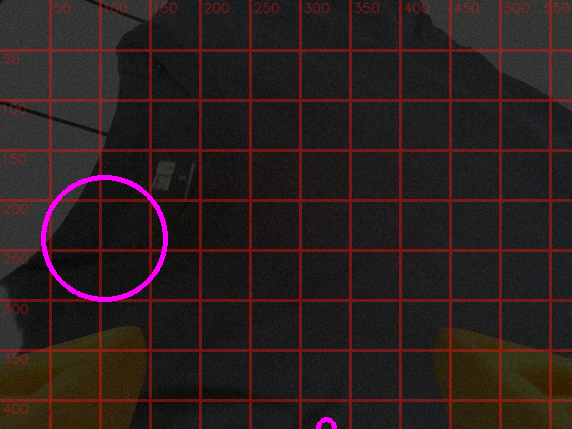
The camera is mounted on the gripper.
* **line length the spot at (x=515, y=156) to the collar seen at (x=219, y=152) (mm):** 302
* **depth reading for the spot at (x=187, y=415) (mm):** 183
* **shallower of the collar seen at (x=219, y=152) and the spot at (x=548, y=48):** collar seen at (x=219, y=152)
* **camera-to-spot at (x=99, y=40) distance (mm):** 242
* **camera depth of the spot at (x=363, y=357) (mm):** 228
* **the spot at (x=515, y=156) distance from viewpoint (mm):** 356
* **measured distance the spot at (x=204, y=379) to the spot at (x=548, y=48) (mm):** 551
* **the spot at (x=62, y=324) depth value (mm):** 178
